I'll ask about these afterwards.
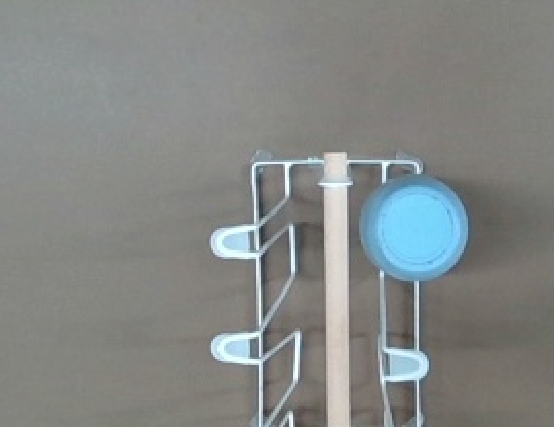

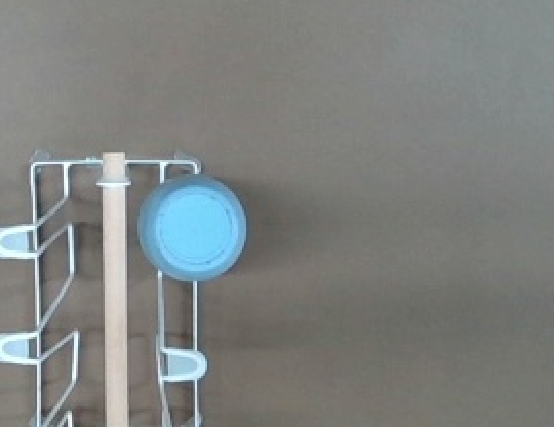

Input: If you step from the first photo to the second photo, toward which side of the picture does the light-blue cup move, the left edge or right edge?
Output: left edge
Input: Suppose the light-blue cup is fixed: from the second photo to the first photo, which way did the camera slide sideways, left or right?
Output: left
